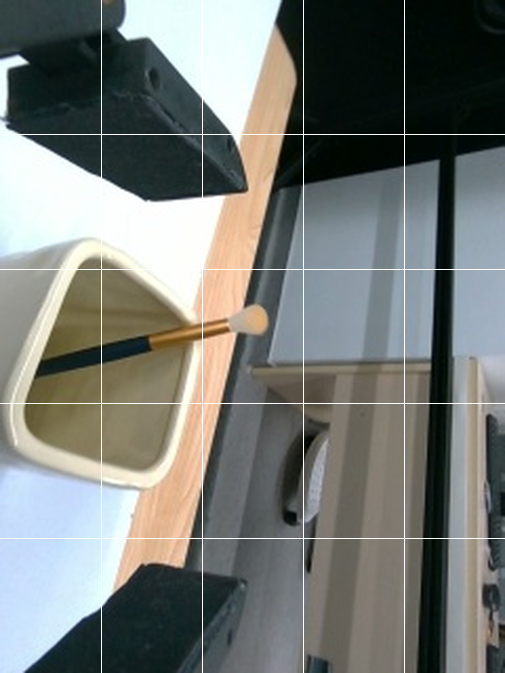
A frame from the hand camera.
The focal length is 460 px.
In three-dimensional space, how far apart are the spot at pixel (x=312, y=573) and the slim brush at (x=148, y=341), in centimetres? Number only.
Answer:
123
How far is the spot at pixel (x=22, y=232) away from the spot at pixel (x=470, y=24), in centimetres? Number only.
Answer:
150
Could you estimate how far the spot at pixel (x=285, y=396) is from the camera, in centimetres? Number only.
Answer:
178
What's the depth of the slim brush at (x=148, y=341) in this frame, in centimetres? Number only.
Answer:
20
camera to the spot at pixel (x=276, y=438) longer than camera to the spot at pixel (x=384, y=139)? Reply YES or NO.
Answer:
YES
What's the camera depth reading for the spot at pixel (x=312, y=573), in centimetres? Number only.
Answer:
123
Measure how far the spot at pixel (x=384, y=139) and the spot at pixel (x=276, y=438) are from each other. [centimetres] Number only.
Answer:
112
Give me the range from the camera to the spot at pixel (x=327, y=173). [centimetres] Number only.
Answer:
150
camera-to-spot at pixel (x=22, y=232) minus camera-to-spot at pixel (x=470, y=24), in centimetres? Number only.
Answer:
-102
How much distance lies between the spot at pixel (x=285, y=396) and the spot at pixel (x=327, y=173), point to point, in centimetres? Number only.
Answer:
82
